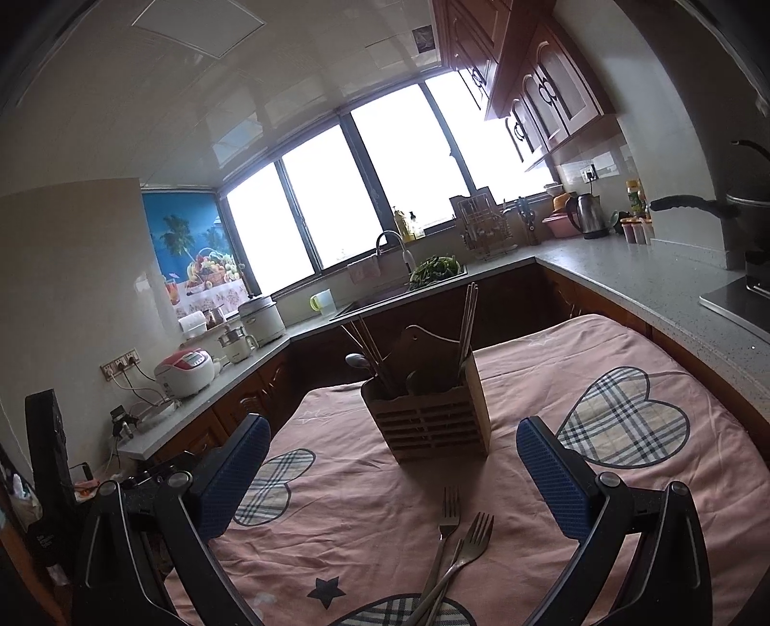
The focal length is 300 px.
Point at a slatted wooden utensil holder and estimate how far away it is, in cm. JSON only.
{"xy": [418, 424], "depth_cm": 38.6}
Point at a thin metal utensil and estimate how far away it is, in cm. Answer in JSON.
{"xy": [477, 538], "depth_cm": 24.6}
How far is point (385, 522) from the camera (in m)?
0.32
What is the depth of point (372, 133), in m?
1.93
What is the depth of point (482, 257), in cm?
170.9
